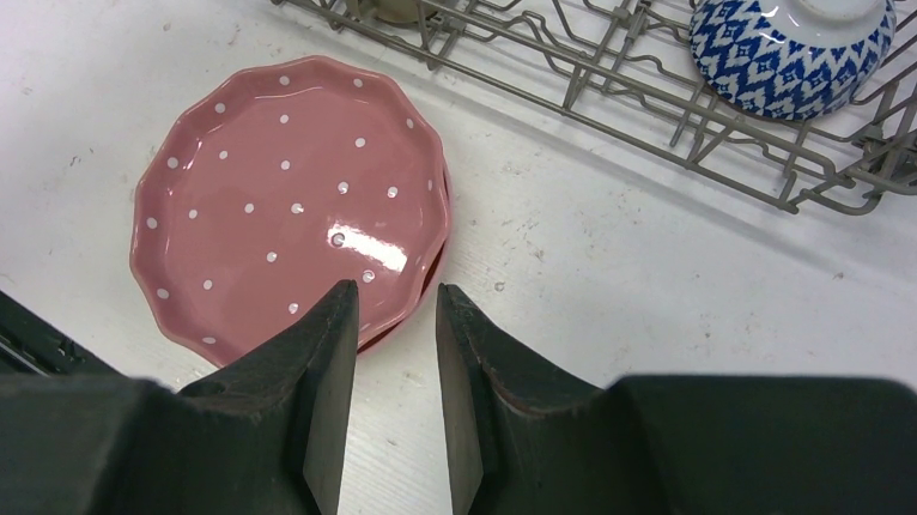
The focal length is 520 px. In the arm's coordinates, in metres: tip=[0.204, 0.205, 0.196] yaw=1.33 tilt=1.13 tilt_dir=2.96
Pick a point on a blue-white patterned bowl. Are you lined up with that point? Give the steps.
Blue-white patterned bowl: at (795, 18)
Spot straight below the gripper: (438, 329)
Gap right in the picture ≈ 0.216 m
Gap up in the picture ≈ 0.173 m
Picture right, in the arm's axes = (cos(yaw), sin(yaw)) = (cos(1.33), sin(1.33)) = (0.238, 0.971)
Picture up, in the arm's axes = (-sin(yaw), cos(yaw)) = (-0.971, 0.238)
Move = gap right × picture right + gap up × picture up = 0.216 × (0.238, 0.971) + 0.173 × (-0.971, 0.238) = (-0.117, 0.251) m
New position = tip + move = (0.204, 0.205) + (-0.117, 0.251) = (0.087, 0.456) m
Length of the move = √((-0.117)² + 0.251²) = 0.277 m
Lined up (within 0.02 m)? 0.277 ≥ 0.02, so no
